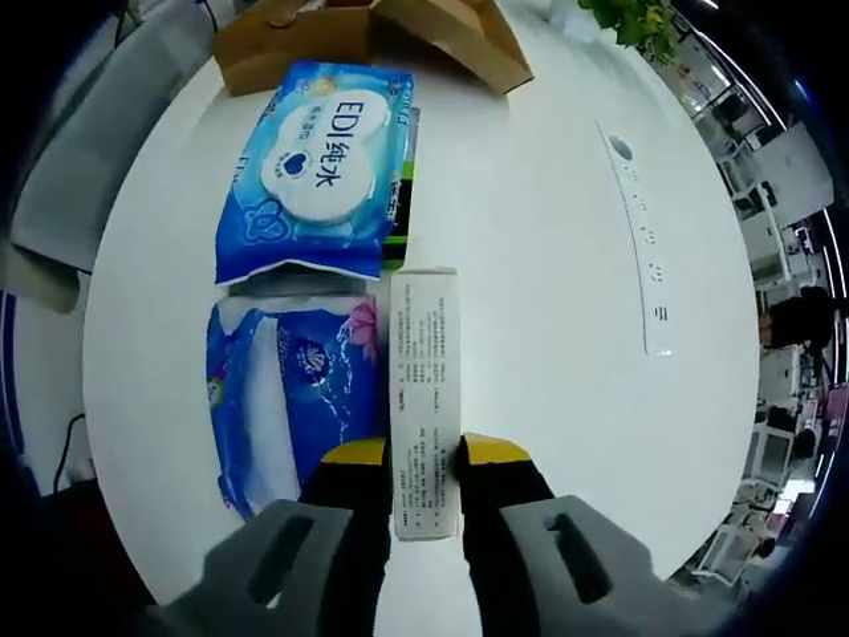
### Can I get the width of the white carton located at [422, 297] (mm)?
Looks like 27 mm.

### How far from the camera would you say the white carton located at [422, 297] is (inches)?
The white carton located at [422, 297] sits about 4.2 in away.

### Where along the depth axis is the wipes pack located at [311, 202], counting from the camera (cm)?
It's 13.5 cm away.

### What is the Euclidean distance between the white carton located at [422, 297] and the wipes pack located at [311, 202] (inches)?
That's roughly 3.4 in.

